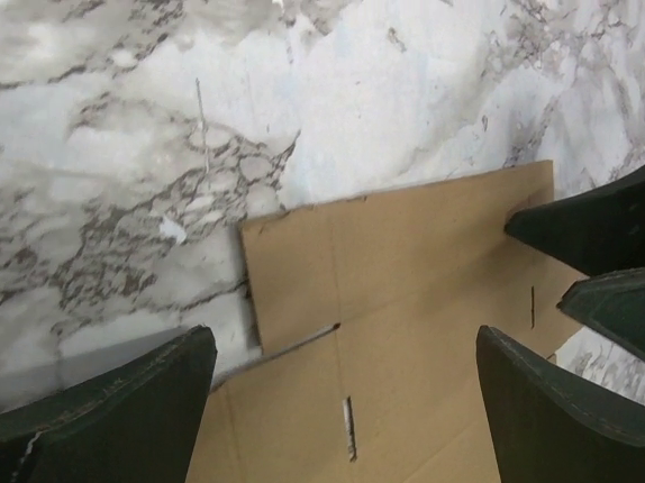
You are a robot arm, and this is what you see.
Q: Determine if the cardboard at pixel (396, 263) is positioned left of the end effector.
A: No
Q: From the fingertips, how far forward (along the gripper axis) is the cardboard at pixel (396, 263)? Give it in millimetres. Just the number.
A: 61
